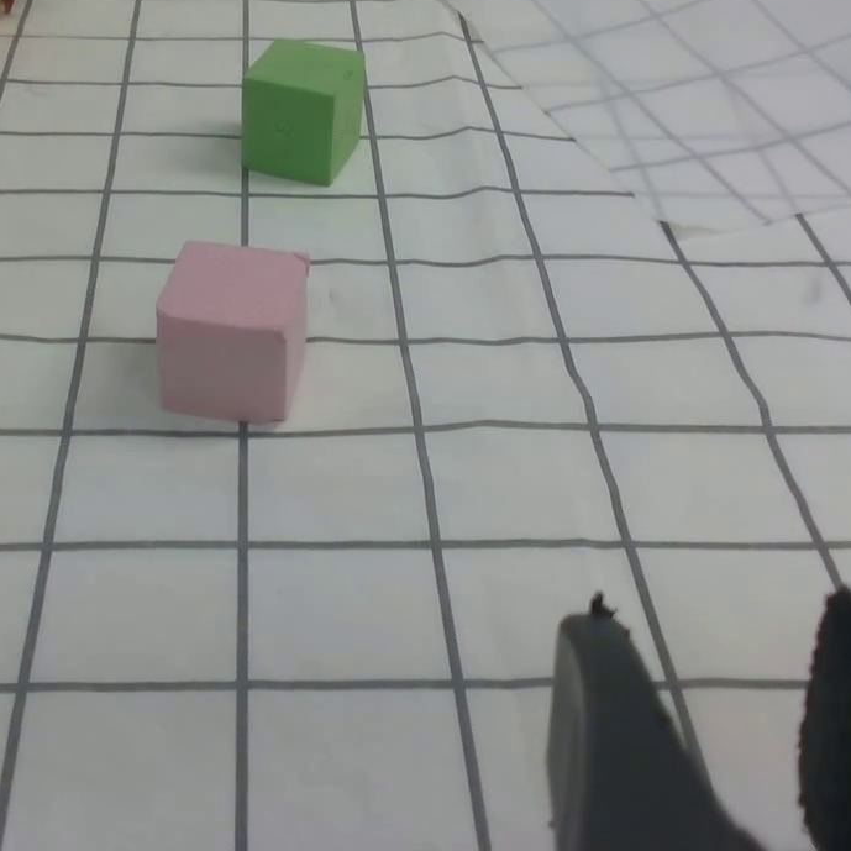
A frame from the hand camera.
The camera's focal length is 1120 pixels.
Operator: Gust hitting the pink cube at (232, 329) on its centre-facing side: would it move left or right in the photo?
A. left B. right
Robot: A.
Operator: Say someone nudges the pink cube at (232, 329) straight away from the middle of the picture. Would it slide right or left?
A. right B. left
Robot: B.
